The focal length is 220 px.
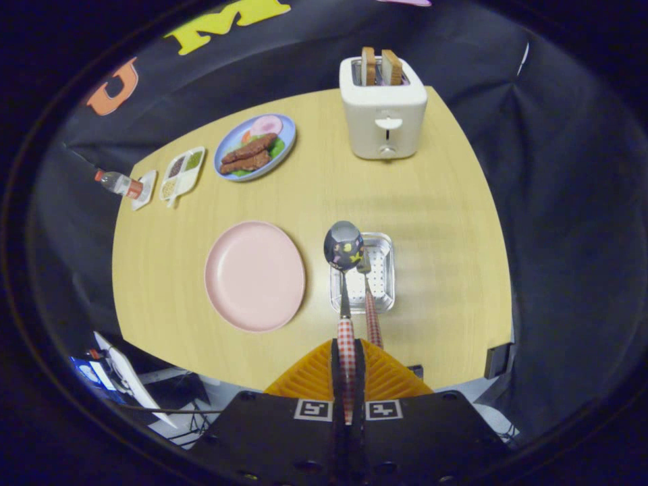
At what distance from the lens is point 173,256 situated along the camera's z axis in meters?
0.43

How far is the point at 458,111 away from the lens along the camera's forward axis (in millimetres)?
543

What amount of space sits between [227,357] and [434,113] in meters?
0.77

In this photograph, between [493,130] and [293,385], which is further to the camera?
[493,130]

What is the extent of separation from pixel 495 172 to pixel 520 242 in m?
0.35

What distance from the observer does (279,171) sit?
419 mm

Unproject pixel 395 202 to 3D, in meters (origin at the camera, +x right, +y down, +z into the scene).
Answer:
(0.122, -0.082, 0.355)

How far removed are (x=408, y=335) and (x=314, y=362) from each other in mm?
247

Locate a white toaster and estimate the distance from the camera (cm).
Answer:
(383, 111), 23.6 cm

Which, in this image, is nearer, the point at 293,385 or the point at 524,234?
the point at 293,385

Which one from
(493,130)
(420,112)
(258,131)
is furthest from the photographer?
(493,130)

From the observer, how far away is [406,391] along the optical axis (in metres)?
0.07

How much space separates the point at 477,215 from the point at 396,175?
0.566ft

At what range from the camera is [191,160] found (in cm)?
46.7

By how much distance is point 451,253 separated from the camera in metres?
0.31

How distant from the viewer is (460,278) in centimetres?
29.5

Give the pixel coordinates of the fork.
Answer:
(370,307)

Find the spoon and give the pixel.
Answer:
[344,246]

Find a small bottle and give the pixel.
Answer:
[119,183]

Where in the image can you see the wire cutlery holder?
[383,283]

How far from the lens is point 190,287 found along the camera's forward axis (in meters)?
0.40

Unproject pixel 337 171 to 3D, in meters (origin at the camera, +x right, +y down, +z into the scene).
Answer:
(0.022, -0.155, 0.393)

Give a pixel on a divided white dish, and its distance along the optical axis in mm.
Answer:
(182,172), 463 mm
